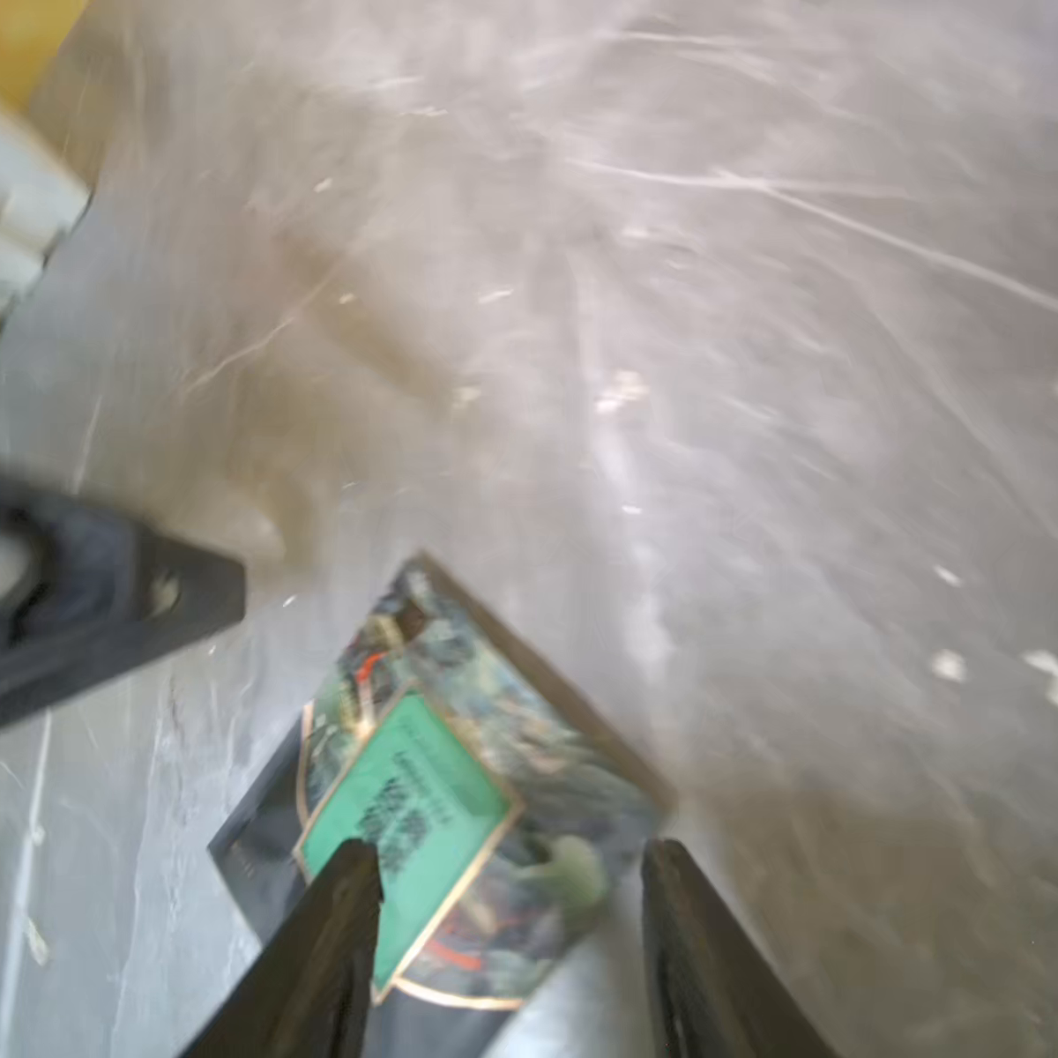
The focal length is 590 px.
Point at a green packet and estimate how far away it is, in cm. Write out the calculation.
Location: (430, 758)
Opposite edges: (299, 721), (565, 952)
Apparent span = √((565 - 299)² + (952 - 721)²) = 352 px
True span ≈ 8.2 cm
Distance = focal length × true span / apparent span = 590 × 8.2 / 352 = 13.7 cm
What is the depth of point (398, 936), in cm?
13.2
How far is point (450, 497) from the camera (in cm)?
15.5
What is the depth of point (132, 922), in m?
0.16
